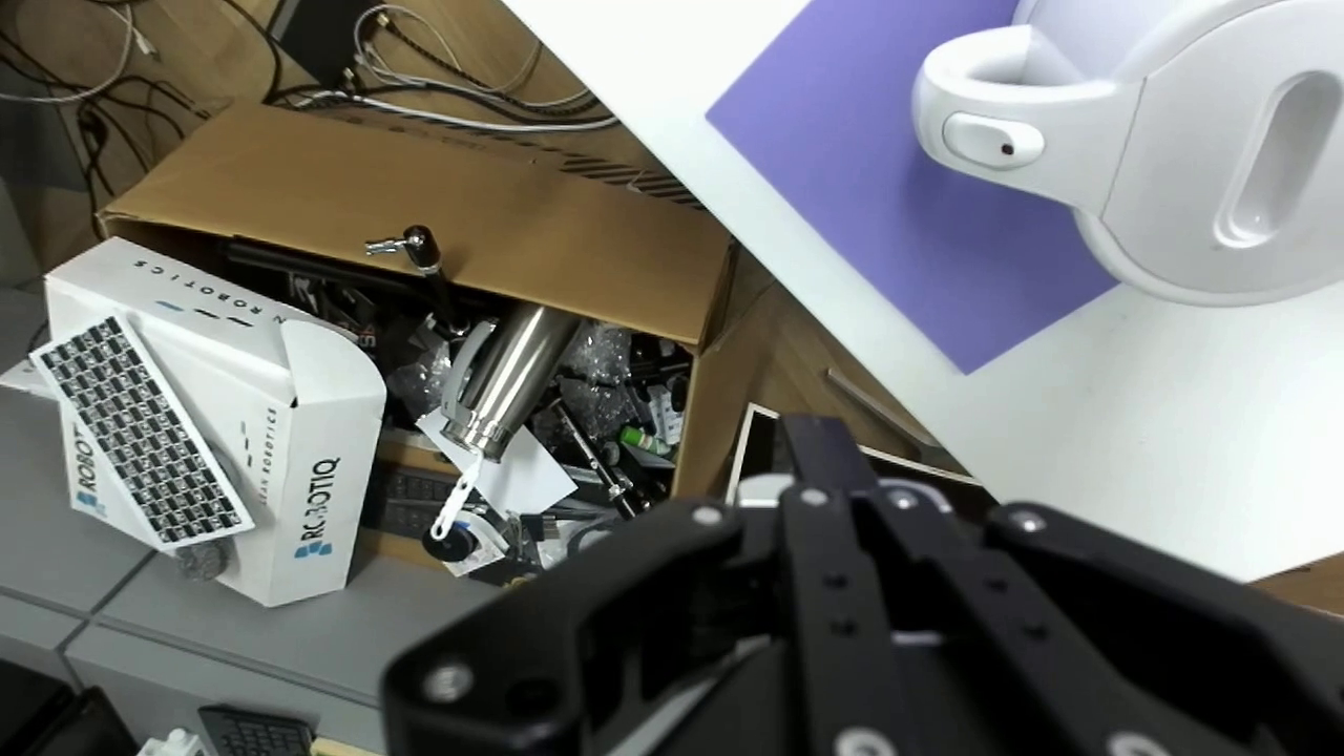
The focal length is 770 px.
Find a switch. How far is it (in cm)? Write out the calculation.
Pixel: (992, 141)
Edge pixels: (943, 135), (1042, 151)
Apparent size = √((1042 − 943)² + (151 − 135)²) = 100 px
True size ≈ 3.7 cm
Depth = focal length × true size / apparent size = 770 × 3.7 / 100 = 28.5 cm
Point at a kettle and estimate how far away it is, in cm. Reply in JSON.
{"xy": [1187, 189], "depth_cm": 27.4}
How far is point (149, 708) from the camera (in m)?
1.099
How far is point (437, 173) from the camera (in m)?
1.042
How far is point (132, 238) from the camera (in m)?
0.993
